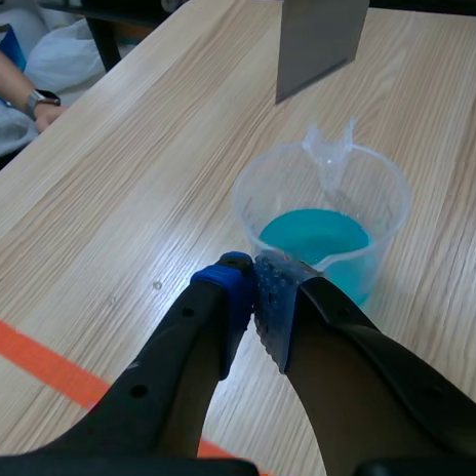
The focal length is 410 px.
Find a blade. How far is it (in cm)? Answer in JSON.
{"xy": [322, 28], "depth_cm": 16.3}
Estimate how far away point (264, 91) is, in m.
0.425
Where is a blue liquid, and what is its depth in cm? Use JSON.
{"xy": [311, 234], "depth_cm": 27.2}
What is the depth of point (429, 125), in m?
0.362
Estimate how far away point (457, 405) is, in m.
0.061
